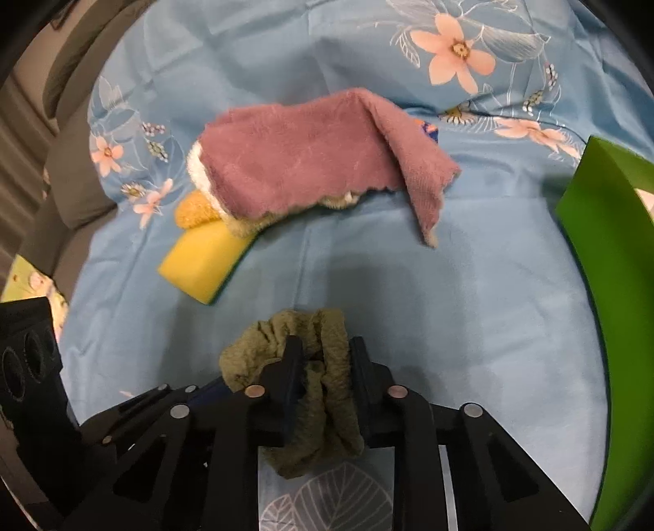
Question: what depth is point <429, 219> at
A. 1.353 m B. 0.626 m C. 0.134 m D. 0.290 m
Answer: C. 0.134 m

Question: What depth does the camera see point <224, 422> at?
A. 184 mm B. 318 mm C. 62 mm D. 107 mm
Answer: C. 62 mm

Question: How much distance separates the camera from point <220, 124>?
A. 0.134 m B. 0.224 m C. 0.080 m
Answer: A. 0.134 m

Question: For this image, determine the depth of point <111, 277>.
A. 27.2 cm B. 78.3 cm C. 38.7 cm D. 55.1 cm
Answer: A. 27.2 cm

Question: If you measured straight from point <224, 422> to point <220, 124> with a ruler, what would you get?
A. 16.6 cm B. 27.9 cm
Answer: A. 16.6 cm

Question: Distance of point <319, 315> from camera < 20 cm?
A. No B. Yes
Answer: B. Yes

